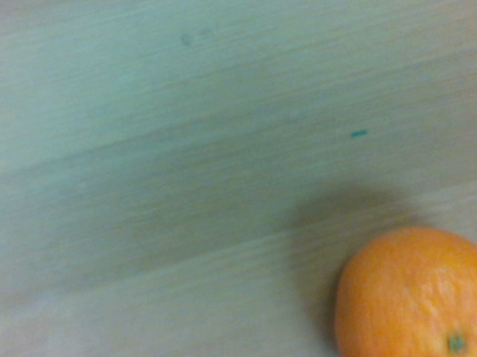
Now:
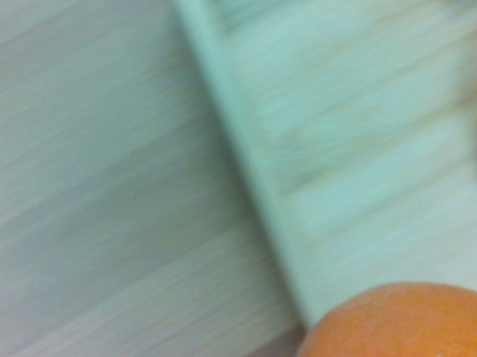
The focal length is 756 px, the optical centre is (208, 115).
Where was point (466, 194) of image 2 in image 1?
out of view
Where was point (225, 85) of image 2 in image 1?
out of view
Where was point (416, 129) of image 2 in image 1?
out of view
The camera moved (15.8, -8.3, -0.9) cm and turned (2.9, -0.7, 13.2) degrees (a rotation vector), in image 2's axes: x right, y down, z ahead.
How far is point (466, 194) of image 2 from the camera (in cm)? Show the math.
Same point in image 1: out of view, so can't triangulate
Depth by eye: about 32.8 cm
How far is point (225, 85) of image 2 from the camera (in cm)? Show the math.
Same point in image 1: out of view, so can't triangulate
Depth by eye: about 28.6 cm
